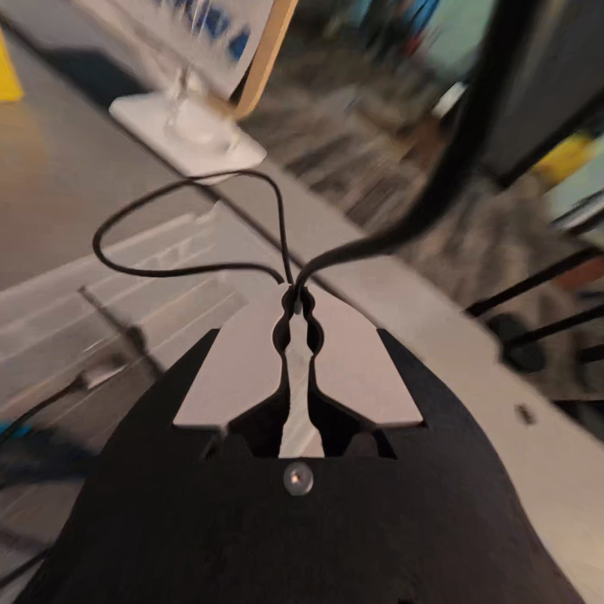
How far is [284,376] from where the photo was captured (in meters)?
0.078

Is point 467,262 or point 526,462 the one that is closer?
point 526,462

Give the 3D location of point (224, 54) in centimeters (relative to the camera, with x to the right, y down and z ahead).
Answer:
(-8.3, -26.7, 27.4)

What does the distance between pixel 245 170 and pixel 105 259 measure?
1.105 ft

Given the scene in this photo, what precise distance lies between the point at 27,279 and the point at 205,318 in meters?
0.179

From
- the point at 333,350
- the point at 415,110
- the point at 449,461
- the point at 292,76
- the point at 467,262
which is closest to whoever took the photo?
the point at 449,461

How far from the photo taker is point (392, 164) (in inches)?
92.89

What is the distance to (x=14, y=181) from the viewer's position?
0.306m

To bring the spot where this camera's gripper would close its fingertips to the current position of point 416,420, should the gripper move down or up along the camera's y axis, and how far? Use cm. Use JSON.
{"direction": "down", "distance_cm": 3.7}

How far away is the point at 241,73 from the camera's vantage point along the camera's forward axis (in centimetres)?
27.3

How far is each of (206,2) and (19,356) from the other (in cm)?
37.9

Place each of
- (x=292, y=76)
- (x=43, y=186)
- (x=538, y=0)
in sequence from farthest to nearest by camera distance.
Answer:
(x=292, y=76) → (x=43, y=186) → (x=538, y=0)

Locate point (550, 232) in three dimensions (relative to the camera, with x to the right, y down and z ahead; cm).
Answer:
(274.9, -76.9, 279.7)

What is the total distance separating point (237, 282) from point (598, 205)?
3965 millimetres

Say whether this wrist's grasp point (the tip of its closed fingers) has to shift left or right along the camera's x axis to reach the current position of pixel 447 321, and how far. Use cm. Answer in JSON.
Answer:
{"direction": "right", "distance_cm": 25.7}

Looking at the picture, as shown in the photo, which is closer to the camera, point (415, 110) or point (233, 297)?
point (233, 297)

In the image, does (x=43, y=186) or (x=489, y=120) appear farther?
(x=43, y=186)

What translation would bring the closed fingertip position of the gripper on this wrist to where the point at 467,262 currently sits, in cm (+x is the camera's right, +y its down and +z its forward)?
(125.3, -28.9, 176.7)

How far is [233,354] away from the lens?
0.279 feet

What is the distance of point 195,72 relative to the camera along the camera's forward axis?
289 mm

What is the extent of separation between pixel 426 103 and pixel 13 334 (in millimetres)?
5186

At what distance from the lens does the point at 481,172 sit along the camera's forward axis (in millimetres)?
602

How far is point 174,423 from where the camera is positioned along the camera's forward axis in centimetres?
6.4

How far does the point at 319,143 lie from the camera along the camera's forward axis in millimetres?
2097

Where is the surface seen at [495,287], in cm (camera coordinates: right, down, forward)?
(142.7, -11.0, 186.5)

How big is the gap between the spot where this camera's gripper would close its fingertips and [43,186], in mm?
389

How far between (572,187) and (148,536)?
4.828 m
